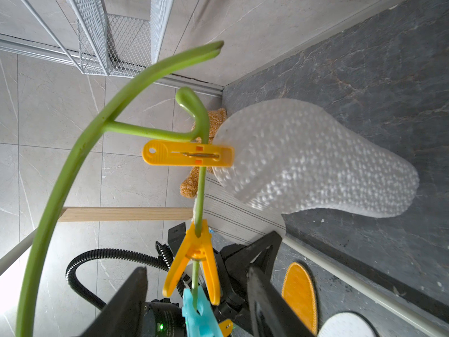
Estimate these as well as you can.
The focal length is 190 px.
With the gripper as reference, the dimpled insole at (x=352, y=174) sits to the right.
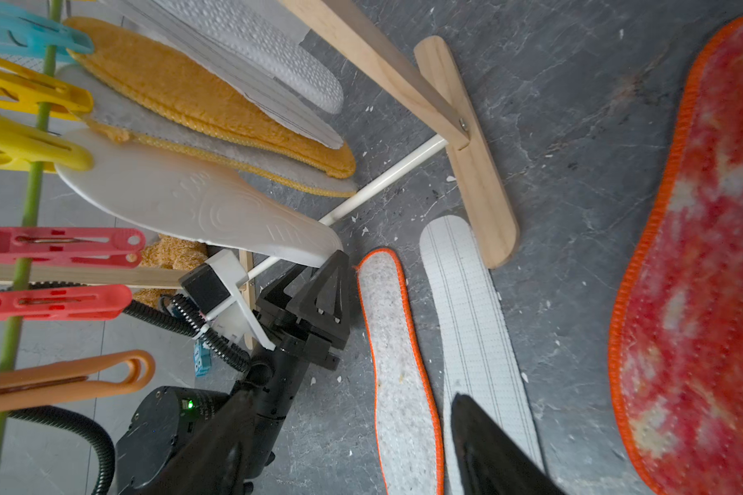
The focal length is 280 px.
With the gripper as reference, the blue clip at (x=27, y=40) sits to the left.
